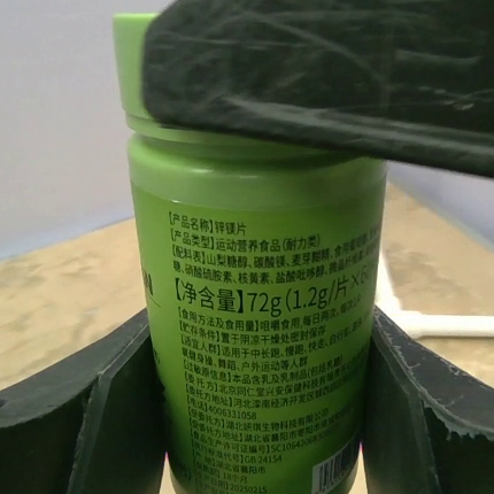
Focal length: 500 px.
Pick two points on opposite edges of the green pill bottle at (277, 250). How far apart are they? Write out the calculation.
Physical size ~ 4.5 cm
Endpoints: (141, 266), (380, 239)
Size in the image = sqrt((380 - 141)**2 + (266 - 239)**2) = 241 px
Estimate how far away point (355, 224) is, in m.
0.086
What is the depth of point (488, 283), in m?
0.708
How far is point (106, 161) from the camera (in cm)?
67.9
